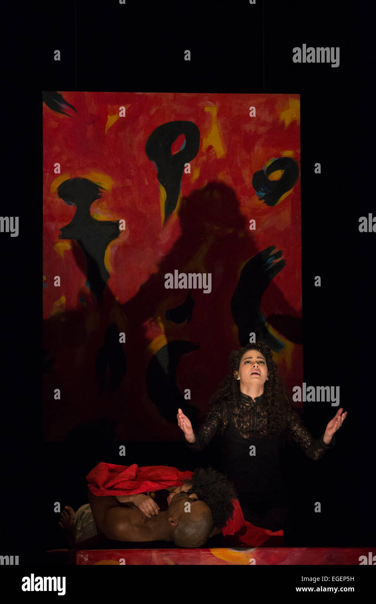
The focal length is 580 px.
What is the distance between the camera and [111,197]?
172 inches

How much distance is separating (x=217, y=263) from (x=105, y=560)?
216cm

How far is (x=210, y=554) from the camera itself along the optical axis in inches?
136

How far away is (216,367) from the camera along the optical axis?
170 inches

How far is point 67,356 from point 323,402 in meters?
1.94

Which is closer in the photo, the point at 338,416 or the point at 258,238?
the point at 338,416

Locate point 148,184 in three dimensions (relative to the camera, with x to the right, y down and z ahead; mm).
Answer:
(-297, -883, 4375)

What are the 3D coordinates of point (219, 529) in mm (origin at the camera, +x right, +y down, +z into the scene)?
(190, 1387, 3543)

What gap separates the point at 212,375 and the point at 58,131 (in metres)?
2.16

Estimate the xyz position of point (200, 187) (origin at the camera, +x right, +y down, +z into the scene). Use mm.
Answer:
(97, -868, 4379)

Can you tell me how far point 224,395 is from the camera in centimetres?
396

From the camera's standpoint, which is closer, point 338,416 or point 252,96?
point 338,416

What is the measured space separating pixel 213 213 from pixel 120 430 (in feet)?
5.79

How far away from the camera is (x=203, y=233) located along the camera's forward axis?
4.37m

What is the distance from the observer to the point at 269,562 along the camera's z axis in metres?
3.50

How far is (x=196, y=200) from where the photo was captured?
438cm

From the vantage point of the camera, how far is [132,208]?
172 inches

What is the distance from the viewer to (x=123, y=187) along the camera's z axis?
172 inches

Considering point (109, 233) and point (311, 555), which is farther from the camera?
point (109, 233)

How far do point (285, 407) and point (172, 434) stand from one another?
92 centimetres
